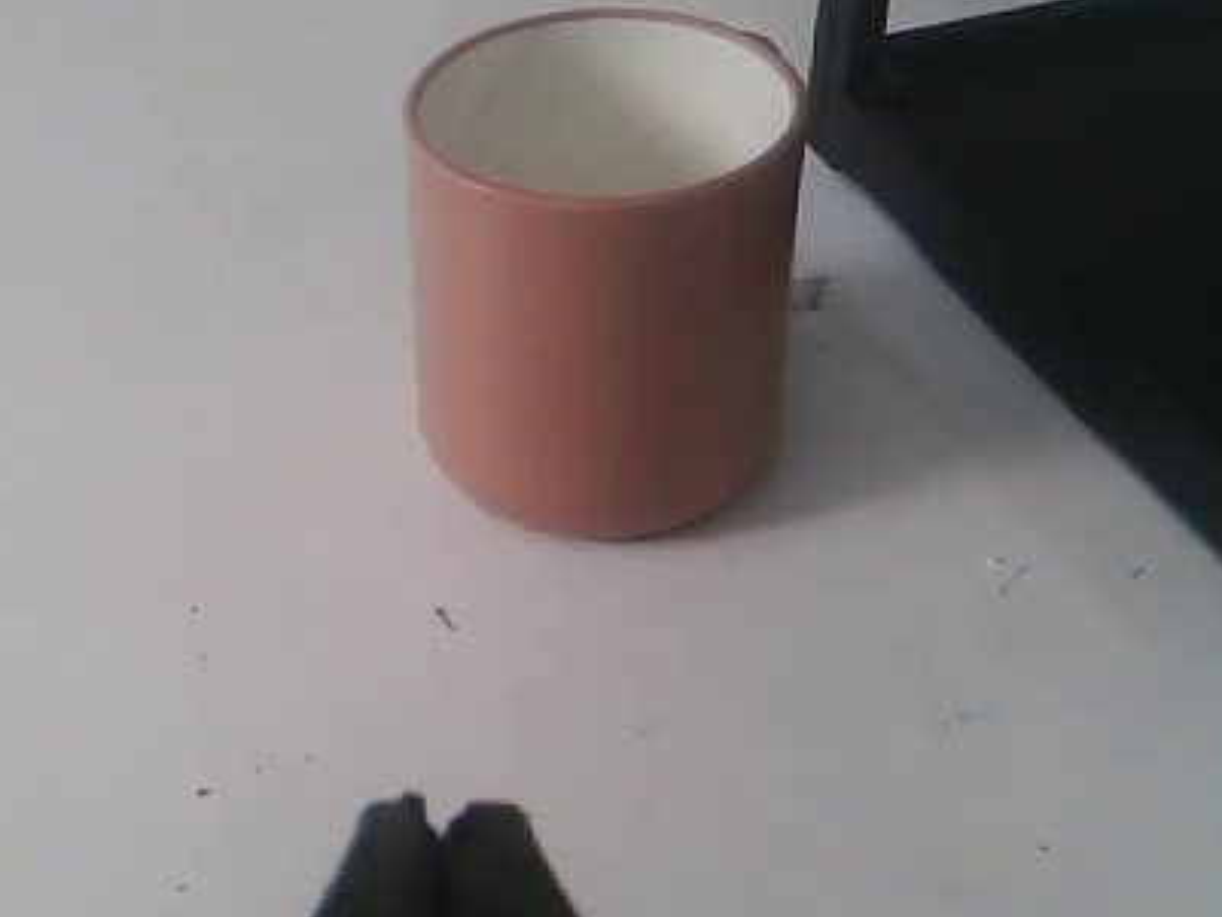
the mug depth estimate:
28 centimeters.
the mug measured width:
8 centimeters.
true length of the mug:
12 centimeters.
